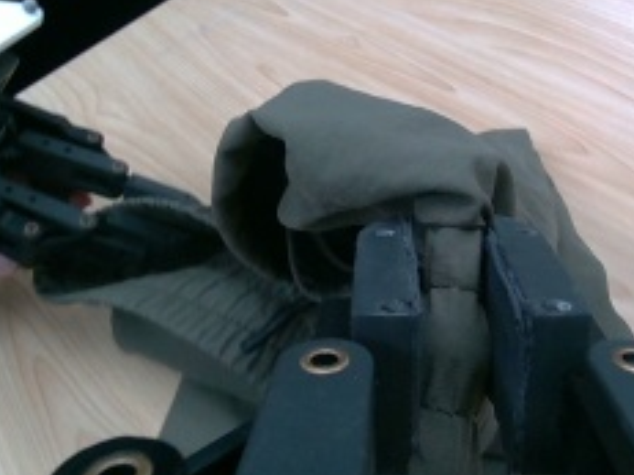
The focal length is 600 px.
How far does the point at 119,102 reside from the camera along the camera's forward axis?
0.476 m

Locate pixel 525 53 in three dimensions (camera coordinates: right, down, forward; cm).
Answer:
(13.6, -12.0, 37.2)

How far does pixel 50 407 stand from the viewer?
32.1 cm

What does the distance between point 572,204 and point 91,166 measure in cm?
24.2

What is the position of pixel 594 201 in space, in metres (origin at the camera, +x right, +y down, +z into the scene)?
(0.143, -0.018, 0.290)

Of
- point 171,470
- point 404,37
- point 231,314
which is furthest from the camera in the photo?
point 404,37

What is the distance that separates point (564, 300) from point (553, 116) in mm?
291

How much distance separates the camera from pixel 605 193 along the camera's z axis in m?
0.291

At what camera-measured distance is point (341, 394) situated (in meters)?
0.066

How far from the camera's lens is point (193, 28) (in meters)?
0.512

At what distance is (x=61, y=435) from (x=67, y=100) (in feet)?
0.947

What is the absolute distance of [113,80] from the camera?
1.631 ft

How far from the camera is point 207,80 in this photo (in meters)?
0.459

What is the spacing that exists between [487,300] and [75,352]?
0.295 metres

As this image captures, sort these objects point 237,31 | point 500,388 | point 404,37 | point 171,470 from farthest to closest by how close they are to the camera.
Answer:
1. point 237,31
2. point 404,37
3. point 500,388
4. point 171,470

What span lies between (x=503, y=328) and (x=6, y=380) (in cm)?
32.7

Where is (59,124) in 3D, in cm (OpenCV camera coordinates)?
(-12.6, -5.6, 31.4)

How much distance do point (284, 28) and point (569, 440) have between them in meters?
0.446

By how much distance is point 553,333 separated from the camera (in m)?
0.071

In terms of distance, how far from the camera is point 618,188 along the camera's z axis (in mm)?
290

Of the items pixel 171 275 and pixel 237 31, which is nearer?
pixel 171 275

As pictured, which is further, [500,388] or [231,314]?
[231,314]
